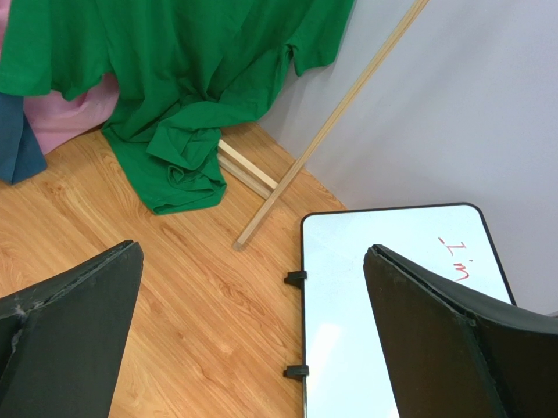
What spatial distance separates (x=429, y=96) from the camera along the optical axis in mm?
612

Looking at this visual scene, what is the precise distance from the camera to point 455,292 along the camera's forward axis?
0.095 meters

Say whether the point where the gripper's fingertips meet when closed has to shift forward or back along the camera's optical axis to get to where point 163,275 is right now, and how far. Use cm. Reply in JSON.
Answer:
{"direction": "forward", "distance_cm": 38.2}

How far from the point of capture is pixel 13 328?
0.223 feet

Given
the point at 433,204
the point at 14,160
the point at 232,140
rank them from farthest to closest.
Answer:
the point at 232,140 → the point at 433,204 → the point at 14,160

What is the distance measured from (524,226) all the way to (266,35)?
0.521 meters

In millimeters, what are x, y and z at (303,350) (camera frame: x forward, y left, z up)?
(547, -34, -206)

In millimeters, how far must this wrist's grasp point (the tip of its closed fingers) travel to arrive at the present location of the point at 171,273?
424

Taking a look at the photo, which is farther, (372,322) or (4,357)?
(372,322)

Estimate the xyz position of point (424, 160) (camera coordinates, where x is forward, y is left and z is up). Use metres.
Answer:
(0.667, -0.251, 0.085)

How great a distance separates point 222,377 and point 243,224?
252mm

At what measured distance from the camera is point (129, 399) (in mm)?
429

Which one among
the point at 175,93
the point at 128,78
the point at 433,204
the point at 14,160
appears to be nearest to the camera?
the point at 14,160

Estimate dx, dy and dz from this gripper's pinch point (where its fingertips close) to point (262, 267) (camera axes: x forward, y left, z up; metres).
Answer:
(0.471, 0.018, -0.081)

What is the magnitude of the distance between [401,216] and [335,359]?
265 millimetres

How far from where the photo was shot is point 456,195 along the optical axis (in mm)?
669

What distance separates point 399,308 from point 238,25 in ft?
1.760

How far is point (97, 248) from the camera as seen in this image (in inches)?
19.95

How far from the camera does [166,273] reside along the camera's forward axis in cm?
53.6

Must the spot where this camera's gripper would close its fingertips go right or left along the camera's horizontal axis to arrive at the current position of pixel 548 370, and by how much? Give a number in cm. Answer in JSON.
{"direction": "right", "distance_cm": 5.0}

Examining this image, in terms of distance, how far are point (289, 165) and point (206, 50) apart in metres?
0.311

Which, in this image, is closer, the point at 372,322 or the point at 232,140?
the point at 372,322

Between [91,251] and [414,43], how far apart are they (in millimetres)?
569

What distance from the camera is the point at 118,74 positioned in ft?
1.741

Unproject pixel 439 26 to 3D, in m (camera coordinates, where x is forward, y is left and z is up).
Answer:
(0.557, -0.233, 0.267)

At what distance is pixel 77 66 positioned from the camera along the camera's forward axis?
1.582 feet

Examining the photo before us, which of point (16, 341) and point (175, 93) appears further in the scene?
point (175, 93)
